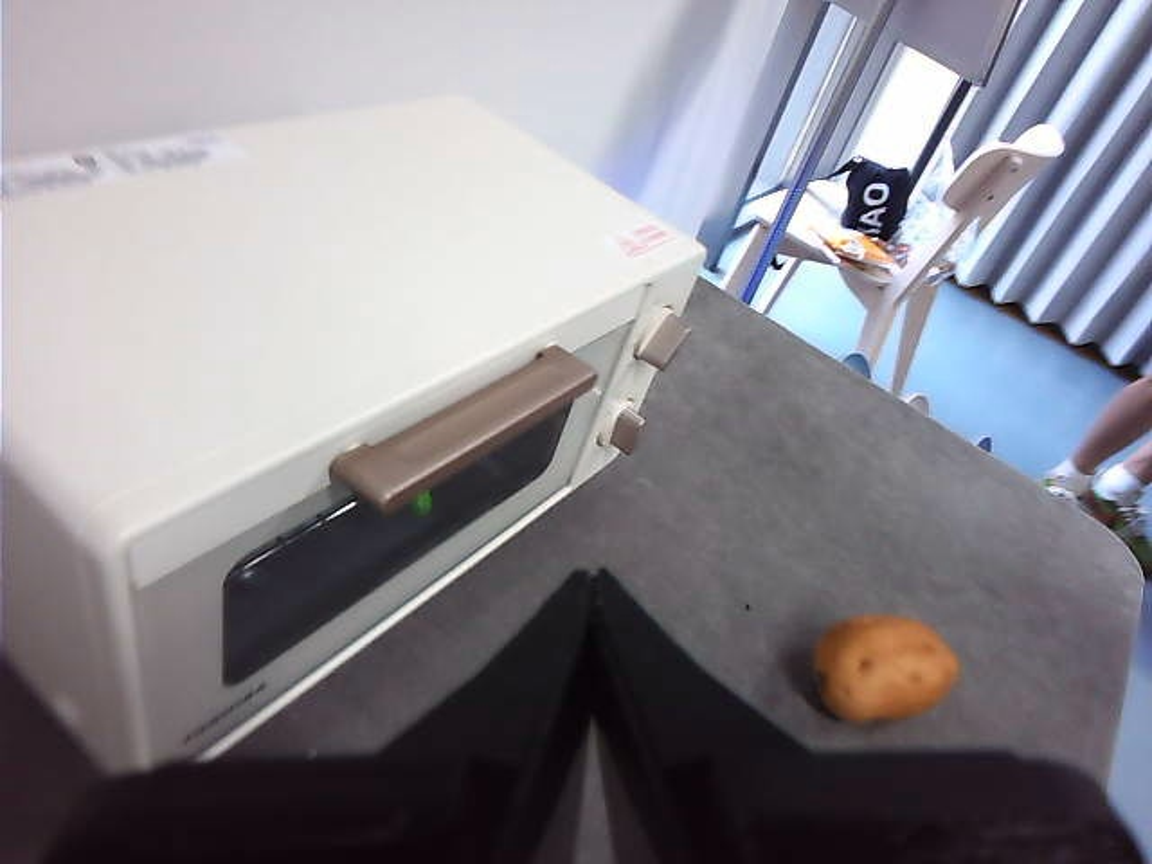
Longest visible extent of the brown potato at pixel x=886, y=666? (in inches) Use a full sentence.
Along its longest axis, the brown potato at pixel x=886, y=666 measures 3 in.
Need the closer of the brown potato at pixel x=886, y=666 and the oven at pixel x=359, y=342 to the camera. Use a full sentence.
In the depth comparison of the brown potato at pixel x=886, y=666 and the oven at pixel x=359, y=342, the closer one is the oven.
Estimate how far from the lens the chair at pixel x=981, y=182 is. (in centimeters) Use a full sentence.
The chair at pixel x=981, y=182 sits 161 cm from the camera.
